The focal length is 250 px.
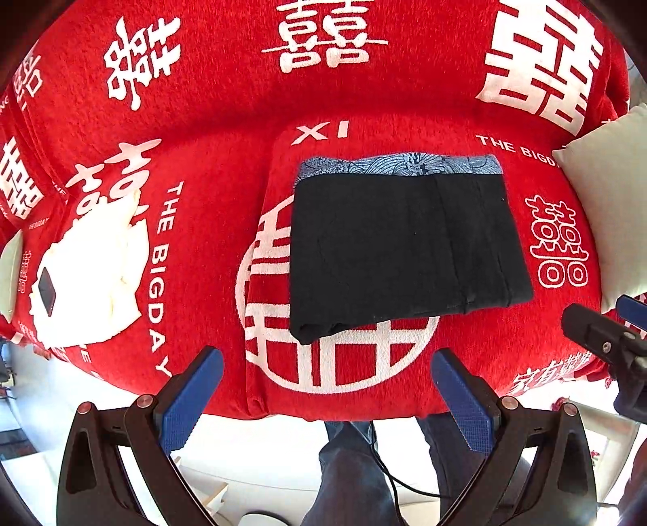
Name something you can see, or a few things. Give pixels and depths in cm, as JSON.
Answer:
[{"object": "black pants", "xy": [403, 246], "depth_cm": 25.1}, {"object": "red sofa seat", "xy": [363, 372], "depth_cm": 30.1}]

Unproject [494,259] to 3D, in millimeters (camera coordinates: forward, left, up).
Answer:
(231, -188, 19)

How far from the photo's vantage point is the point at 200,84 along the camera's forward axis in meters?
0.30

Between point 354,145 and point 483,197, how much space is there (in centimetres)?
22.7

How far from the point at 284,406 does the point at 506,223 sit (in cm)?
39.3

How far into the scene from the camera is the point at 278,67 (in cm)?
29.5

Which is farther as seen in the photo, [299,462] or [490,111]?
[299,462]

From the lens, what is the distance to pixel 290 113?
39.6 centimetres

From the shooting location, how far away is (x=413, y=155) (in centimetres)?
27.0

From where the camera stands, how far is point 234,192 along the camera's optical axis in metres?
0.39

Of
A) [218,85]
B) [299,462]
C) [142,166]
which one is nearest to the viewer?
[218,85]

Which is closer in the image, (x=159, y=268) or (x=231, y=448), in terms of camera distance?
(x=159, y=268)

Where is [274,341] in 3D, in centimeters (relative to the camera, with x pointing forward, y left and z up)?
(32.4, 6.7, -8.8)

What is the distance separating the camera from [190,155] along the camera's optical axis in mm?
406

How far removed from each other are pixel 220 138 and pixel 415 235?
416 millimetres

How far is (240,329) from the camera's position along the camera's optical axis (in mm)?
339

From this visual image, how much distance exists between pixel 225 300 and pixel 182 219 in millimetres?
162

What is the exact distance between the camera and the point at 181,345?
0.32m
